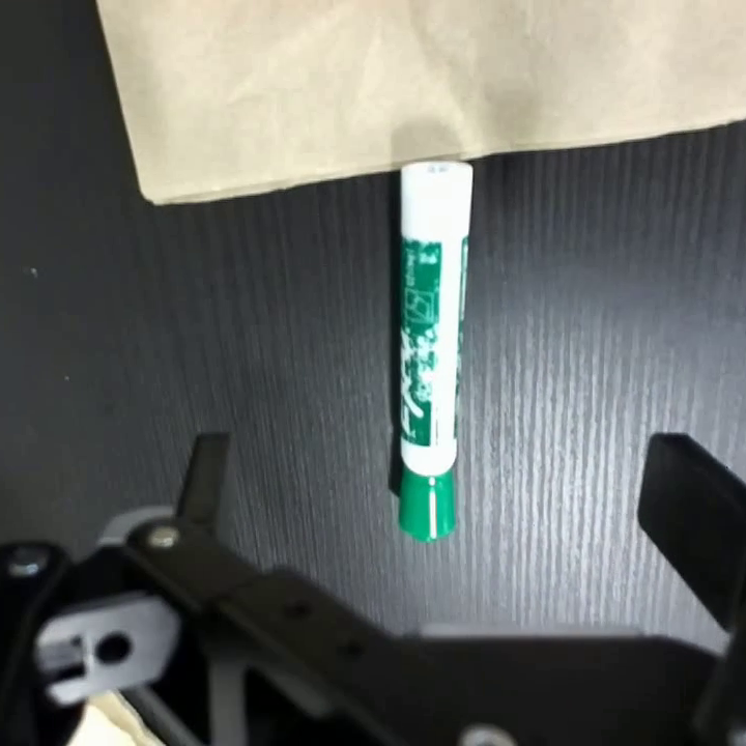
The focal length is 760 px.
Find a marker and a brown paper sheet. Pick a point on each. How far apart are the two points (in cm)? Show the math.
Marker: pixel (434, 342), depth ≈ 21.4 cm
Brown paper sheet: pixel (431, 83), depth ≈ 19.3 cm
Difference in the image plane ≈ 6.5 cm
Depth difference = 21.4 - 19.3 = 2.1 cm
Total distance = sqrt(difference in the image plane^2 + depth difference^2) = sqrt(6.5^2 + 2.1^2) = 6.8 cm
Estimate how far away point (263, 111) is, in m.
0.200
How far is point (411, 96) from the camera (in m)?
0.195
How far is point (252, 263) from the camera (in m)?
0.221
